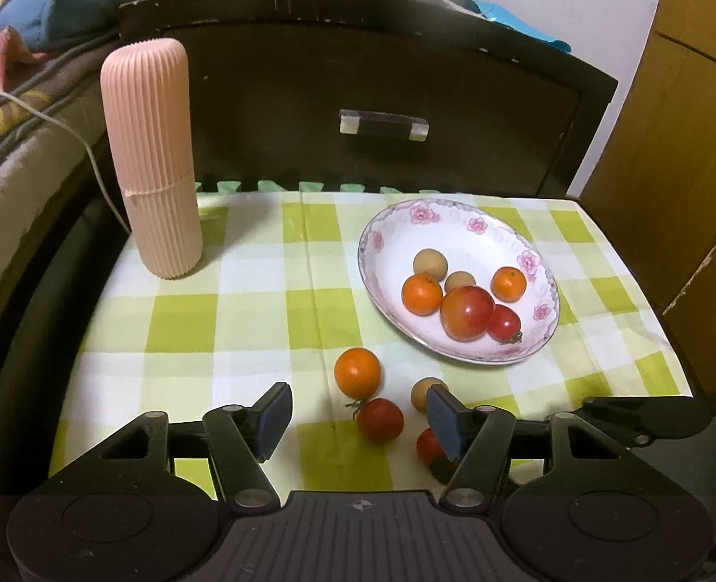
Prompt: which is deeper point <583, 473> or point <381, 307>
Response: Point <381, 307>

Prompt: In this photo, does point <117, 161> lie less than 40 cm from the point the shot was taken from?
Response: Yes

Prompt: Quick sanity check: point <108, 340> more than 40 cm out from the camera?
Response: No

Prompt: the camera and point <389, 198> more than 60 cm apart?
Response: No

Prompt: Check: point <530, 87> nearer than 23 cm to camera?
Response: No

